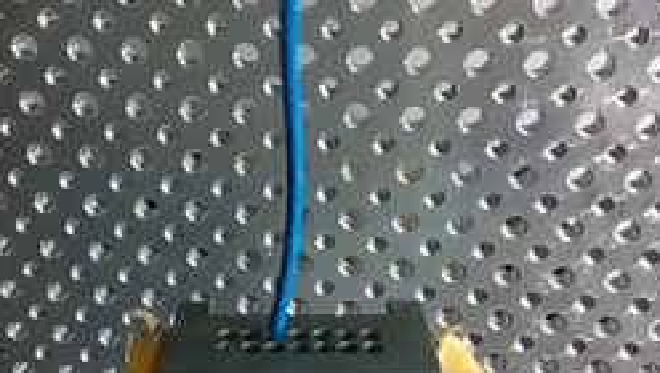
What's the depth of the surface at x=395, y=81 in this frame? Use a full sentence. The surface at x=395, y=81 appears at a camera distance of 0.286 m.
Estimate depth: the surface at x=475, y=217. Use a full sentence. The surface at x=475, y=217 has a depth from the camera of 0.302 m.
Give the depth of the surface at x=626, y=254 relative to the camera. Use a full sentence. From where the picture was taken, the surface at x=626, y=254 is about 0.304 m away.
I'd like the distance from the camera to the surface at x=38, y=9. Use a full sentence. From the lens, the surface at x=38, y=9 is about 0.282 m away.
How far is the surface at x=530, y=273 from me, looking through this camera? Use a full sentence. The surface at x=530, y=273 sits 0.308 m from the camera.
Give the depth of the surface at x=278, y=219 relative to the camera. Use a full sentence. Looking through the camera, the surface at x=278, y=219 is about 0.306 m away.
How far is the surface at x=373, y=86 from me, looking through this camera? Use a full sentence. The surface at x=373, y=86 has a depth from the camera of 0.286 m.
I need the actual distance from the surface at x=395, y=81 to the surface at x=38, y=9, not the on-screen one. Use a full sentence. The Euclidean distance from the surface at x=395, y=81 to the surface at x=38, y=9 measures 0.127 m.
